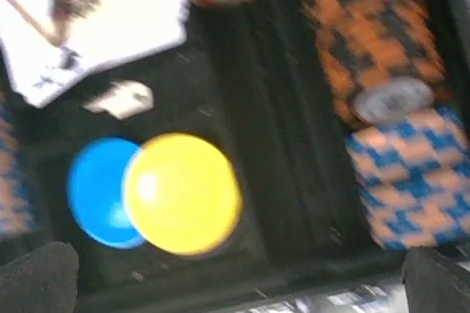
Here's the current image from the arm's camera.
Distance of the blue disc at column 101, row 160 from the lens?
0.266 metres
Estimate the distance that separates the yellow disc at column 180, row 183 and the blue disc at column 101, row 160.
0.046 metres
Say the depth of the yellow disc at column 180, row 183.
0.244 metres
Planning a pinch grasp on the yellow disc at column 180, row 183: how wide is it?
0.051 metres
